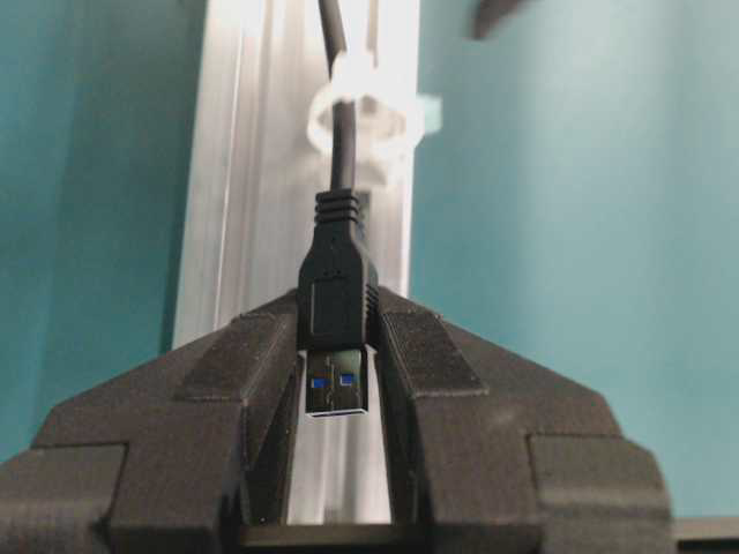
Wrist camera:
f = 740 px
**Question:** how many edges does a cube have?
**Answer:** A cube has 12 edges.

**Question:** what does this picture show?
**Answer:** A close-up of a dark two-fingered gripper holding a black USB plug in front of a silver rail and a teal background.

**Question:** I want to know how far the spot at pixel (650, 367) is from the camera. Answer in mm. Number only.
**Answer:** 220

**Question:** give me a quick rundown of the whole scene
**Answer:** Two dark gripper fingers reach in from the bottom and hold a black USB plug with blue inside its metal end, its cable running up out of view. Behind it is a silver metal rail with a blurry white ring-shaped piece near the top, against a teal background. A blurry dark object pokes in at the top edge, and a horizontal bar runs along the bottom.

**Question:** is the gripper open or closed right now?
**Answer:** It's closed on the item between its fingers.

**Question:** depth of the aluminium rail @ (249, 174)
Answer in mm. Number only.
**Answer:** 205

